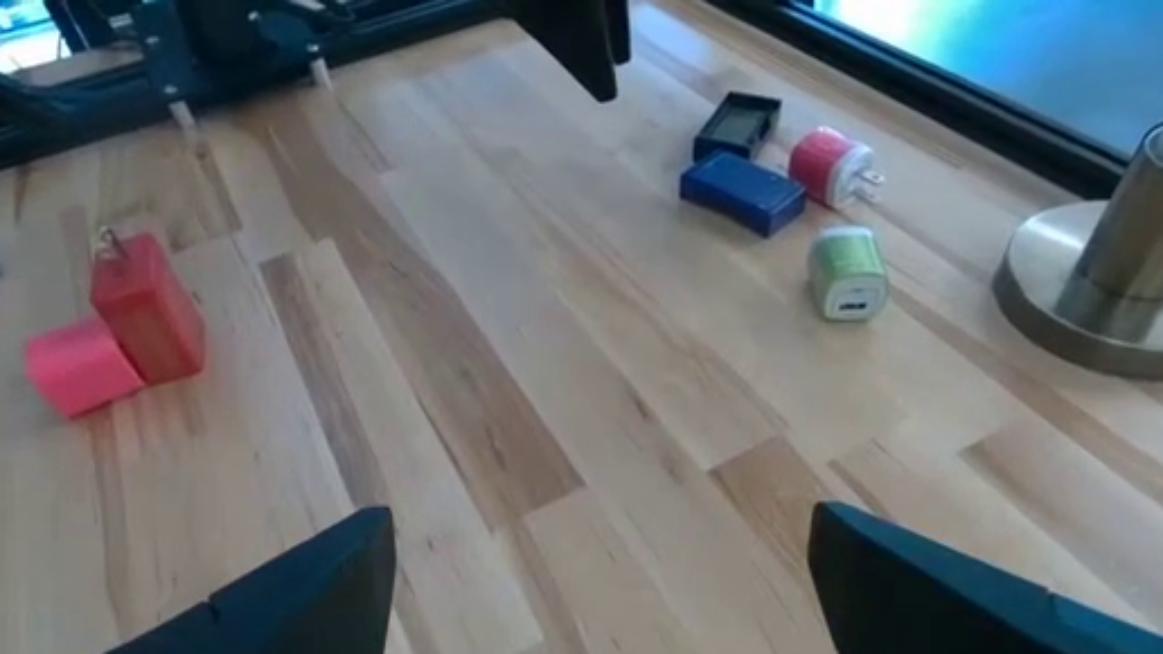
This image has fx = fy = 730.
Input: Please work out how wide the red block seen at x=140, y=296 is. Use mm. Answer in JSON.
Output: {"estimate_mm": 41}
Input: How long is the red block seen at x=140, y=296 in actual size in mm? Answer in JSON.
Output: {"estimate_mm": 68}
